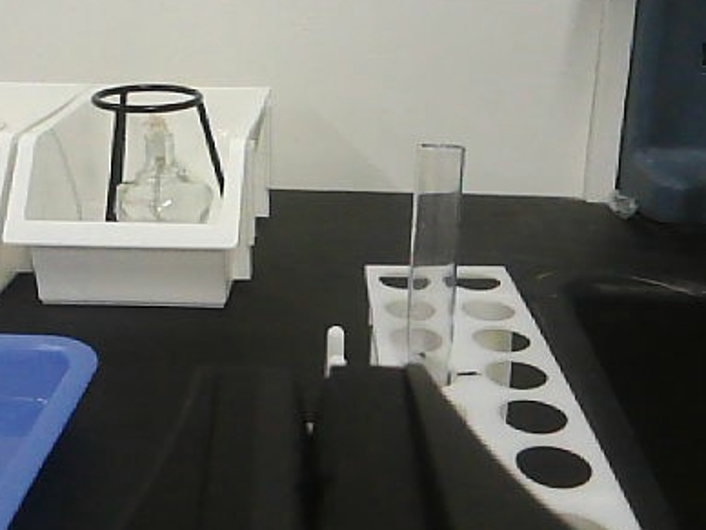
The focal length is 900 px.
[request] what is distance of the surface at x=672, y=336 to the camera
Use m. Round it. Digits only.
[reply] 0.67
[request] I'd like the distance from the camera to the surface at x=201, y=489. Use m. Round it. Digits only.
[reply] 0.09
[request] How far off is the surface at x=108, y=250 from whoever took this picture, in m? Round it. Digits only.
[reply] 0.59
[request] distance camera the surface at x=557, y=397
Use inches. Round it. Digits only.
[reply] 13
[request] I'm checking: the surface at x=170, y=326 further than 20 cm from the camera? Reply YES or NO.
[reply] YES
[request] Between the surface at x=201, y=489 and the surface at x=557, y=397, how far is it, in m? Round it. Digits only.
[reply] 0.27
